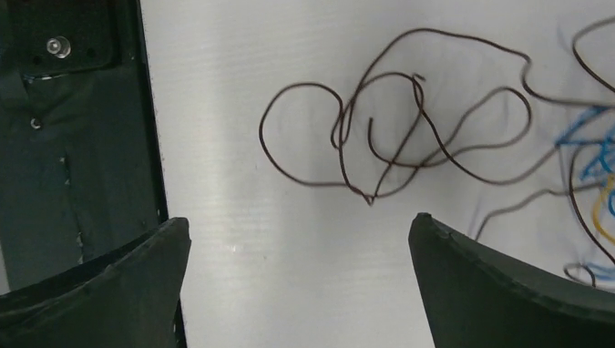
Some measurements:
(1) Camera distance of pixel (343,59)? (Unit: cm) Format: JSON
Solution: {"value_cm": 23.6}
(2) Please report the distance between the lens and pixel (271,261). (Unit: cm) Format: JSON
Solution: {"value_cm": 25.9}
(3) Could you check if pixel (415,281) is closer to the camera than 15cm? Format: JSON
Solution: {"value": false}
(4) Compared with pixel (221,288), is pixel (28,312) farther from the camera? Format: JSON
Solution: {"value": false}
